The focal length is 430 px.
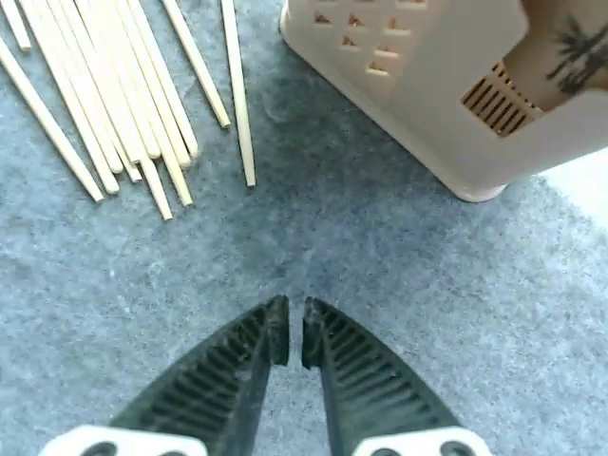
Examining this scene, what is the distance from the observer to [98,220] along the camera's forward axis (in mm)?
194

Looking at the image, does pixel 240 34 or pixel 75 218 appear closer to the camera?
pixel 75 218

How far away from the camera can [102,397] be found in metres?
0.18

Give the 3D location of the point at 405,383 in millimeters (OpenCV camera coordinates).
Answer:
(19, 33, 92)

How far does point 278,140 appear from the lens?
0.21 m

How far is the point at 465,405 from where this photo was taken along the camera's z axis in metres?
0.20

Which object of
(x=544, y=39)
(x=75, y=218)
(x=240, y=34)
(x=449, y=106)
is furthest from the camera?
(x=240, y=34)

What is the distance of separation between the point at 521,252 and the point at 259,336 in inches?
6.27

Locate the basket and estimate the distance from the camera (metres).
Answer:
(456, 95), 0.160 metres

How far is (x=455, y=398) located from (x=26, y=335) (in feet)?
0.64

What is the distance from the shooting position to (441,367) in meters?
0.20

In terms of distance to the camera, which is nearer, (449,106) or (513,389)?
(449,106)

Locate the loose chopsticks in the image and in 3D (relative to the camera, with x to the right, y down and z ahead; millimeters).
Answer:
(124,105), at (-88, -57, 199)

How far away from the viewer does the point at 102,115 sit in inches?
7.75

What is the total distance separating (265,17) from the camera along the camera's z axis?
217 millimetres

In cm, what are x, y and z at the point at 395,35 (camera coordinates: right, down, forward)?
(2.9, -7.1, 15.7)

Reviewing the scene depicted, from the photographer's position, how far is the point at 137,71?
0.663 feet

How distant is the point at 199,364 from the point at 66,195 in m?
0.14

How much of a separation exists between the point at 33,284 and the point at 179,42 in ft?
0.43
